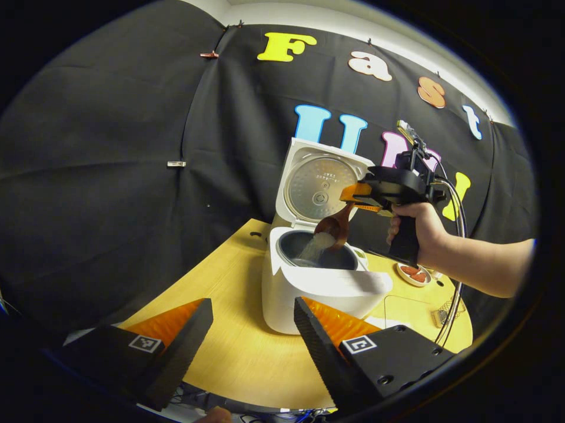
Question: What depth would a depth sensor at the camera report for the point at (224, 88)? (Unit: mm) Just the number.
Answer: 719

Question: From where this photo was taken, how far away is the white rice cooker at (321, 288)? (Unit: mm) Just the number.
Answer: 259

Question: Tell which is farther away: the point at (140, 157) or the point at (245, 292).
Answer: point at (140, 157)

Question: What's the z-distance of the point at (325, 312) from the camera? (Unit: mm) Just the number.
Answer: 119

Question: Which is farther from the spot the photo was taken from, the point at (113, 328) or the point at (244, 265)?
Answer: point at (244, 265)

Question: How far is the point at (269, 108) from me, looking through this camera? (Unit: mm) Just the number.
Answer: 770

